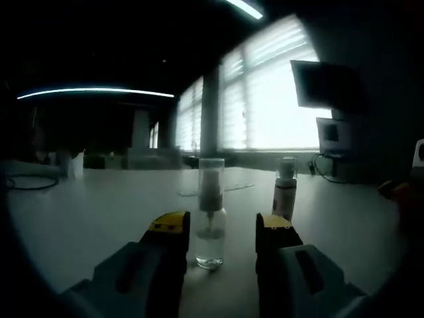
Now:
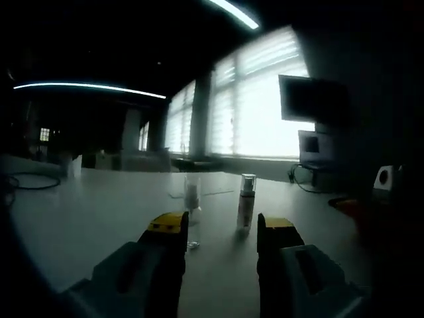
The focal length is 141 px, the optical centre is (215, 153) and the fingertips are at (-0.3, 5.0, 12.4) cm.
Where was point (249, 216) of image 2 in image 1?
[289, 212]
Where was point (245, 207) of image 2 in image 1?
[283, 201]
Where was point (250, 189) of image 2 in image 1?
[289, 177]
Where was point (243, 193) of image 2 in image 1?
[280, 183]
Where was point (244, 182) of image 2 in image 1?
[280, 168]
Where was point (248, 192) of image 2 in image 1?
[287, 181]
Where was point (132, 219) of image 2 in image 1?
[136, 219]
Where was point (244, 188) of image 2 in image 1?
[281, 176]
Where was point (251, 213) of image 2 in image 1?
[291, 209]
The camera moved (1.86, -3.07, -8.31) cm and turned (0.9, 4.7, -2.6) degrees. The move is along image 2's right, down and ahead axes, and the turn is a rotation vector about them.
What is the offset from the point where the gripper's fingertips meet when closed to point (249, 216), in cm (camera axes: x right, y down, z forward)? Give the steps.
Match in image 1: (289, 212)
Lens distortion: too large to triangulate
Depth ≈ 25.7 cm
Right of the camera ≈ 6.8 cm
Down from the camera ≈ 12.6 cm
Offset = (right, down, depth) - fingertips = (6.8, 12.6, 25.7) - (-0.3, 5.0, 12.4) = (7.1, 7.6, 13.3) cm
Would closing now pinch that exact spot? no
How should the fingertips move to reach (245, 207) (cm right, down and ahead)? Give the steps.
Match in image 1: (283, 201)
Lens distortion: too large to triangulate
Depth ≈ 25.7 cm
Right of the camera ≈ 5.8 cm
Down from the camera ≈ 10.4 cm
Offset = (right, down, depth) - fingertips = (5.8, 10.4, 25.7) - (-0.3, 5.0, 12.4) = (6.1, 5.4, 13.3) cm
Would closing now pinch that exact spot? no
